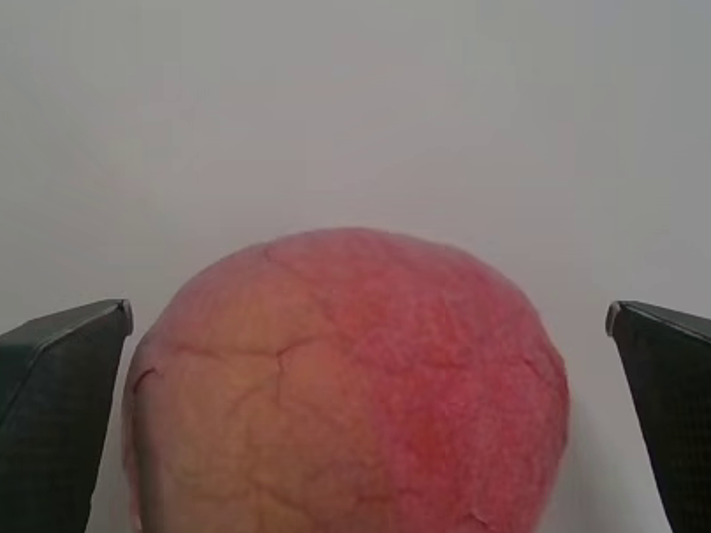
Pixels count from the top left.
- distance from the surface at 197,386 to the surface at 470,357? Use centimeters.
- The distance is about 3.1 cm.
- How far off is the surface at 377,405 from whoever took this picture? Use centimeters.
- Close to 7.5 cm.
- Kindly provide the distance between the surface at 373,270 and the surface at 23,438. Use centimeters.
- About 4.2 cm, straight-line.
